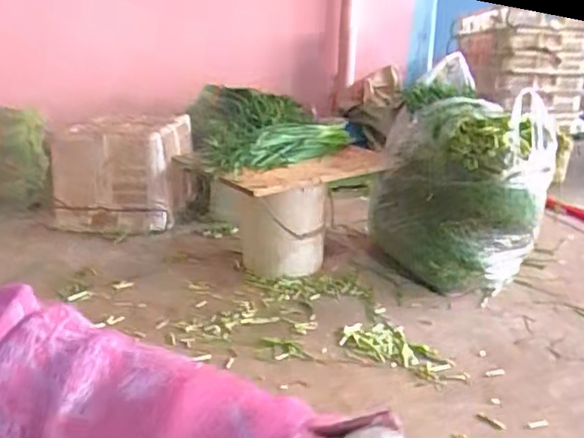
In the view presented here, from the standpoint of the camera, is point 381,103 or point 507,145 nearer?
point 507,145

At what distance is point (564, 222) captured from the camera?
202.6cm

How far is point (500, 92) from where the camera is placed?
2.344 m

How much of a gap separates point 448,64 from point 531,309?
2.443ft

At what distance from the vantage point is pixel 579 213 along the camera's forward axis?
2.072m

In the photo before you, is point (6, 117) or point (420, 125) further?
point (6, 117)

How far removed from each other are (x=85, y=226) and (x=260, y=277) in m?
0.751

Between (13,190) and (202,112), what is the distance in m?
0.869

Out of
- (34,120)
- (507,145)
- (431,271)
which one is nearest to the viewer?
(507,145)

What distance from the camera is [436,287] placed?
161.4cm

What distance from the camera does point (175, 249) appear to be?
1928mm

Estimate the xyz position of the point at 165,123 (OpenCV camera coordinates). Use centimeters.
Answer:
(-46.4, -35.1, 213.5)

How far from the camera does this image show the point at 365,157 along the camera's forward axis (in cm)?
148.9

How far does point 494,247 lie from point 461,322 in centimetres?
22.3

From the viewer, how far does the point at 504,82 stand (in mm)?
2334

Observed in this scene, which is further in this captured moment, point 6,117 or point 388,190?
point 6,117

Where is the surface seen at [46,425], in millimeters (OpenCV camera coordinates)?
(-74, 63, 176)

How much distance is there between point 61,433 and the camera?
0.574 feet

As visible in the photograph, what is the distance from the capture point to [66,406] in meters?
0.178

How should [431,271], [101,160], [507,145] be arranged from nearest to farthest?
[507,145] < [431,271] < [101,160]

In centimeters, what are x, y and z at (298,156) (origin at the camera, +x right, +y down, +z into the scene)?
(1.7, -17.1, 158.9)

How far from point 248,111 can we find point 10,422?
2136mm

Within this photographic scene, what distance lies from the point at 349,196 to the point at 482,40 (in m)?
1.007
